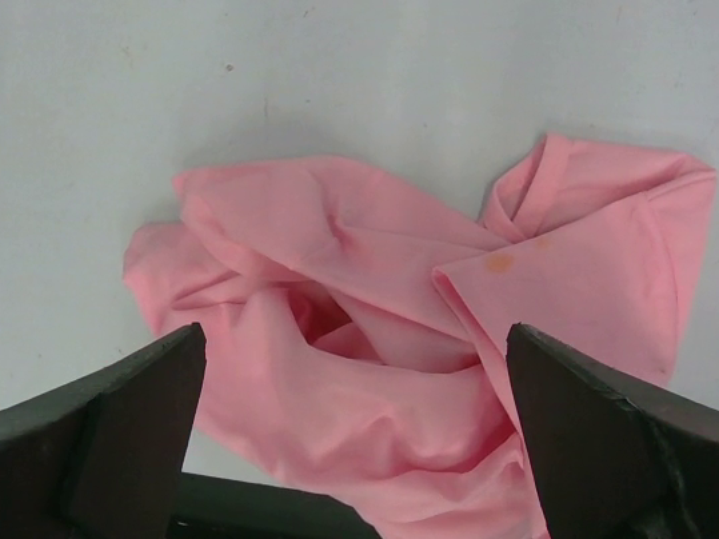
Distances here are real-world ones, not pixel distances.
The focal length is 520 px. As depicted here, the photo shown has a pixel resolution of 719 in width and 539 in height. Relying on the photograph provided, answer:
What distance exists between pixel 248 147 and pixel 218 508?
220 millimetres

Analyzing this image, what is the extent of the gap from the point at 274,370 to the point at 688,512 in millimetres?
219

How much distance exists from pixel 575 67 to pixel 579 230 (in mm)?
96

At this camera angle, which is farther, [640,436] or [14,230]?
[14,230]

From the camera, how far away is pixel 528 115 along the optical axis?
295mm

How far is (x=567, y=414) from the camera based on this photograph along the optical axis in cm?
10.6

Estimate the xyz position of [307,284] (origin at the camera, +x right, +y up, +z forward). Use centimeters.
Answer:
(-2.8, -0.8, 27.8)

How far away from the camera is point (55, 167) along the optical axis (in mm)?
336

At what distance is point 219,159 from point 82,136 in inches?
3.76

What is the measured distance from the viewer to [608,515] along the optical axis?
0.089 m

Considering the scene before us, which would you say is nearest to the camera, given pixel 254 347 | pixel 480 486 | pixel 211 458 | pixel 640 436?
pixel 640 436

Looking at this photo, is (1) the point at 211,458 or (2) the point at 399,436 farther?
(1) the point at 211,458

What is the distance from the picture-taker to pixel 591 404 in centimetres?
9.5

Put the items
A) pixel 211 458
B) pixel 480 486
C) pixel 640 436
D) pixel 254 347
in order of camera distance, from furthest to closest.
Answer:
pixel 211 458
pixel 254 347
pixel 480 486
pixel 640 436

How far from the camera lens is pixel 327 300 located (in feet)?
0.905

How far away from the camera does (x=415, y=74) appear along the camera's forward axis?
30.6cm

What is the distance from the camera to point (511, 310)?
0.782ft

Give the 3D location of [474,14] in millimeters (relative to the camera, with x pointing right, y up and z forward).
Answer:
(67, 148, 303)

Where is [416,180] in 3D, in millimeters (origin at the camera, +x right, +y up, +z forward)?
(33, 51, 302)

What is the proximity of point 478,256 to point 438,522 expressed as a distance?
0.129m

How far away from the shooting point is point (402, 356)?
0.769 ft

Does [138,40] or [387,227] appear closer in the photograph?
[387,227]

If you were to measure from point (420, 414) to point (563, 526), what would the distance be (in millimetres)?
120
